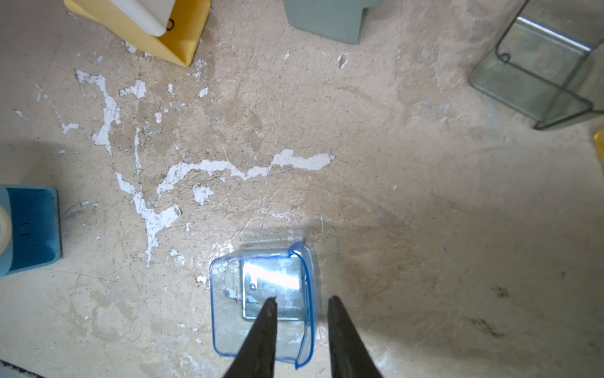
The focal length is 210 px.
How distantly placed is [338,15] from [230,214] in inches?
5.18

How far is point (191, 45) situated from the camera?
154 millimetres

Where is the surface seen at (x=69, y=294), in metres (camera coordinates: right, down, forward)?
(-0.182, 0.077, 0.166)

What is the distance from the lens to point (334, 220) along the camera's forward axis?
0.138 m

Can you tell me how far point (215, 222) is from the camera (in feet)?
0.492

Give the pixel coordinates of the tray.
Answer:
(261, 295)

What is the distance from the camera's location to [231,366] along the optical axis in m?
0.060

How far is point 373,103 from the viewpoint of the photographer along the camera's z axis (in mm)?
137

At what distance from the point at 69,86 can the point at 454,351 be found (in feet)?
1.084

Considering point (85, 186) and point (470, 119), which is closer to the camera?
point (470, 119)

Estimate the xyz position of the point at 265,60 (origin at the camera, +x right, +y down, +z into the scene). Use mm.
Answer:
(-25, -84, 149)

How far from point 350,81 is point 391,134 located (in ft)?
0.139

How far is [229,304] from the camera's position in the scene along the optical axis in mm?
146

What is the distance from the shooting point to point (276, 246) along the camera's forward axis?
0.469 ft

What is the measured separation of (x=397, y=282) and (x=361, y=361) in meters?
0.081

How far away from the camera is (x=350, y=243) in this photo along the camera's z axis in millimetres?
136

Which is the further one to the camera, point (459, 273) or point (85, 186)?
point (85, 186)
